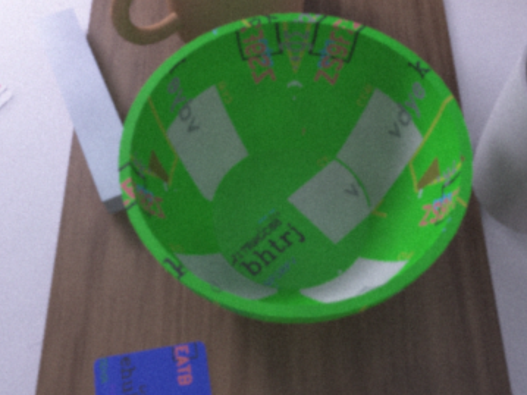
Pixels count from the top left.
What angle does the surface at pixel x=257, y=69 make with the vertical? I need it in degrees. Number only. 20
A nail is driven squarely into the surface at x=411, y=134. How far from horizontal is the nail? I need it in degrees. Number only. 23
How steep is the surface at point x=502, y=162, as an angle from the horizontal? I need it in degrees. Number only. 88
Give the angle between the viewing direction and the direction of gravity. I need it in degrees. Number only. 28
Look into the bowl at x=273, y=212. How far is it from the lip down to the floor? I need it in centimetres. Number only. 6.5
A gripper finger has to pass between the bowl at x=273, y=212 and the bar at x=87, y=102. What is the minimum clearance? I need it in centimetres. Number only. 1.8
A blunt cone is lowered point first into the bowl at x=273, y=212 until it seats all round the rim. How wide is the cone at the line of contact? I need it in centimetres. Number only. 14.1
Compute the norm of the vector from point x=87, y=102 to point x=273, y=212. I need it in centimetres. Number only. 12.2
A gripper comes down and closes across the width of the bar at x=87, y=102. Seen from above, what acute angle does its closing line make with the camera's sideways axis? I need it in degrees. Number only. 22
